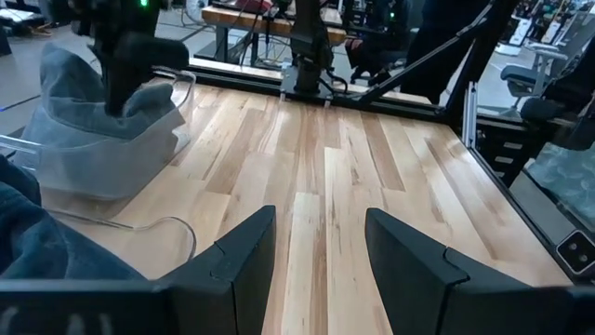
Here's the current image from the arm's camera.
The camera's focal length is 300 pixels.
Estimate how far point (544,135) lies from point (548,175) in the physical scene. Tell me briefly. Taking depth into account, point (548,175) and point (544,135) are 219.6cm apart.
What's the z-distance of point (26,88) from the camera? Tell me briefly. The distance between the lens and point (26,88) is 241.4cm.
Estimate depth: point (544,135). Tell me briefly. The range from the camera to point (544,135) is 76.2cm.
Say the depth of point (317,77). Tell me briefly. From the lens, point (317,77) is about 72.2cm away.
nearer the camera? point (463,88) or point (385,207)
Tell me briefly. The nearer to the camera, of point (463,88) and point (385,207), is point (385,207).
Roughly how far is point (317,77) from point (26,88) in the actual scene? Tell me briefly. Going straight from point (317,77) to point (26,88) covers 285.3cm.
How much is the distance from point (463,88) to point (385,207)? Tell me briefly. The straight-line distance between point (463,88) and point (385,207) is 44.1cm.
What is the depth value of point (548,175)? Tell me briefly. The camera is separated from point (548,175) by 243.9cm.
